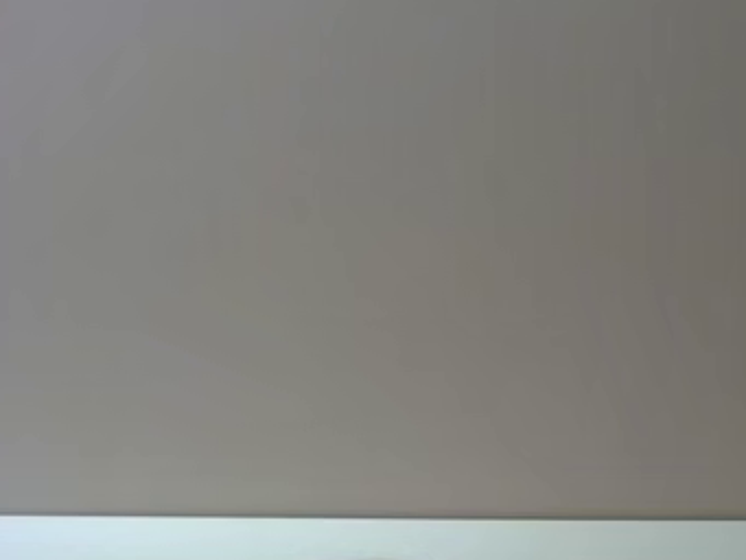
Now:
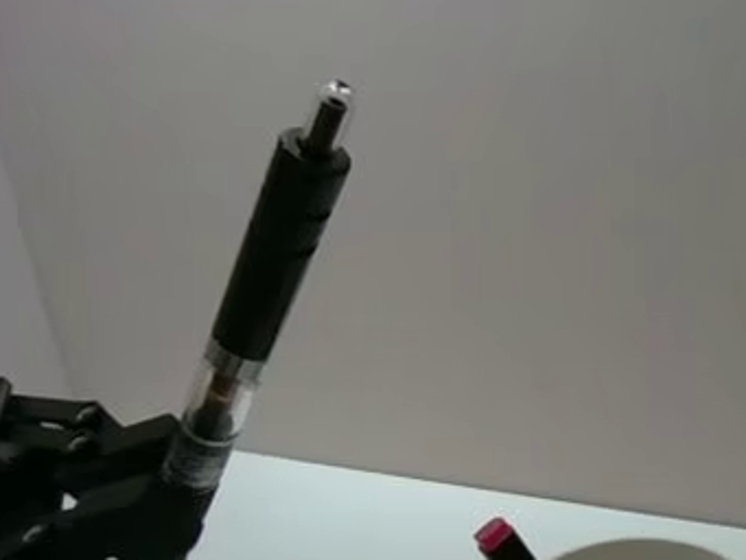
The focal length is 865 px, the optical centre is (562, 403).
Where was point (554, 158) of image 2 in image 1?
[183, 120]
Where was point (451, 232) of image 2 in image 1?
[63, 215]
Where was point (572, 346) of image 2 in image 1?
[233, 340]
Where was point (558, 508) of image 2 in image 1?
[242, 526]
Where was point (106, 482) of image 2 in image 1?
out of view
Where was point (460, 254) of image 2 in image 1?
[78, 241]
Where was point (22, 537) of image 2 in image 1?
out of view
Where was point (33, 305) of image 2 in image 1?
out of view
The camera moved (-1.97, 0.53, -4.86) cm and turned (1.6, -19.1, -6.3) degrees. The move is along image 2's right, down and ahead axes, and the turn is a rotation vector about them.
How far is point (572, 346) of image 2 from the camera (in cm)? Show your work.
In image 1: (233, 340)
Lens distortion: small
With the camera's turn undone = (233, 340) rotated by (-1.6, 19.1, 6.3) degrees = (543, 350)
Shift in x = 543 - 572 = -29 px
Pixels from centre = 543 - 562 = -19 px
Depth = (focal length * move right - pixels from centre * move ahead) / shift = (865 * (-1.97) - (-19) * (-4.86)) / (-29) = (-1704.05 - 92.34) / (-29) = -1796.39 / (-29) = 61.9 cm
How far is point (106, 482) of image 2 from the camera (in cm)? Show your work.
In image 1: out of view, so can't triangulate
Estimated depth: about 18.7 cm
